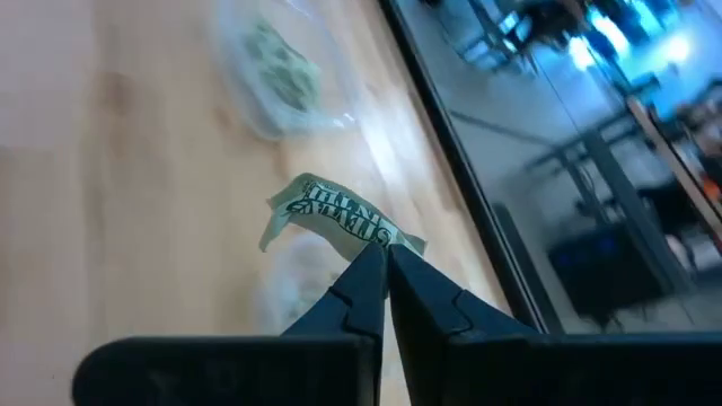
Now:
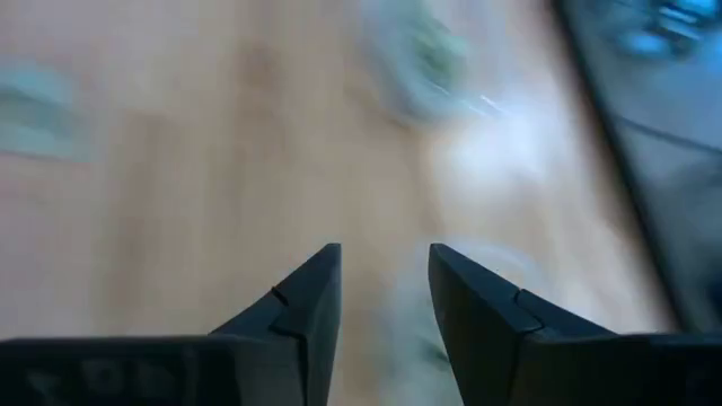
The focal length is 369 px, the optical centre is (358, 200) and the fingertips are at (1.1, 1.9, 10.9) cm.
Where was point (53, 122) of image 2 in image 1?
out of view
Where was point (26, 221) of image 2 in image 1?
out of view
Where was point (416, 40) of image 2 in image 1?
[272, 63]
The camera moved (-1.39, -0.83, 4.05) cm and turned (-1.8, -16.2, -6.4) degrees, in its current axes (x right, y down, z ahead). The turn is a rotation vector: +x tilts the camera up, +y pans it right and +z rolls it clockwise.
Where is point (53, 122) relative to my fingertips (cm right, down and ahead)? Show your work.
Match in image 1: out of view, so can't triangulate
Depth by eye ≈ 15.6 cm
Right of the camera ≈ -13.1 cm
Down from the camera ≈ -3.3 cm
From the fingertips = (right, down, depth) - fingertips = (-13.1, -3.3, 15.6) - (1.1, 1.9, 10.9) = (-14.2, -5.2, 4.7) cm
If I closed now, would that point be between the fingertips? no
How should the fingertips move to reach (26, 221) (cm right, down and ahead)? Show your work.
Match in image 1: out of view, so can't triangulate
Depth by eye ≈ 14.4 cm
Right of the camera = (x - centre x) · depth / focal length = (26 - 358) · 14.4 / 369 = -13.0 cm
Down from the camera = (y - centre y) · depth / focal length = (221 - 200) · 14.4 / 369 = 0.8 cm
From the fingertips = (right, down, depth) - fingertips = (-13.0, 0.8, 14.4) - (1.1, 1.9, 10.9) = (-14.1, -1.1, 3.5) cm
If I closed now, would that point be between the fingertips? no
